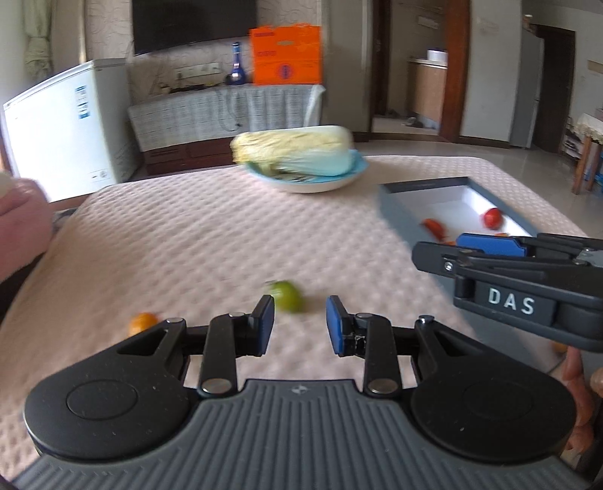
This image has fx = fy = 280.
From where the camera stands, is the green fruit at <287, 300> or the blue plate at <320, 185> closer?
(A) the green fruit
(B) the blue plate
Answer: (A)
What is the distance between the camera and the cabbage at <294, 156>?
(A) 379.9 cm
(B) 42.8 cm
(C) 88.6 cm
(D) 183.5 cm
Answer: (B)
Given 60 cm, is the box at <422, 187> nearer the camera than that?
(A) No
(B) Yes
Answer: (B)
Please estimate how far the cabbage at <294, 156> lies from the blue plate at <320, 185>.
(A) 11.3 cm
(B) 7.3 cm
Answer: (B)
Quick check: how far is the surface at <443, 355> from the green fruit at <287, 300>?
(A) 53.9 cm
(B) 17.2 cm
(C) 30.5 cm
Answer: (B)
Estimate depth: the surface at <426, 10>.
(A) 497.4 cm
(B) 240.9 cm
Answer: (B)
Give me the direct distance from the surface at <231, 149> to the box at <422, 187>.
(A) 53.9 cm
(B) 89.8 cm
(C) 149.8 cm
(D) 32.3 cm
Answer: (C)
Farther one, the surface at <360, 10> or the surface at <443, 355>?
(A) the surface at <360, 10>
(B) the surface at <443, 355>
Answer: (A)
